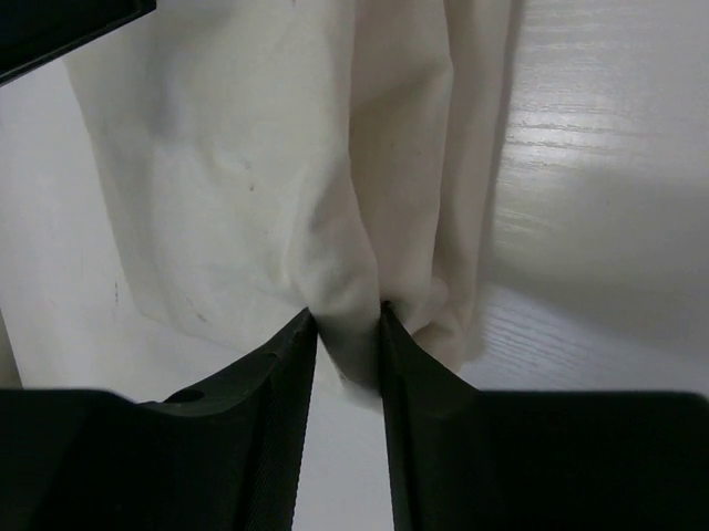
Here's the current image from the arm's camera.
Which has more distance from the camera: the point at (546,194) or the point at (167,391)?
The point at (167,391).
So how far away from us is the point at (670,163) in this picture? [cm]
Roughly 12.0 cm.
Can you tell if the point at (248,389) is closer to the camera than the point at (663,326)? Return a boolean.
True
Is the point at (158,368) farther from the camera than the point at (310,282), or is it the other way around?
The point at (158,368).
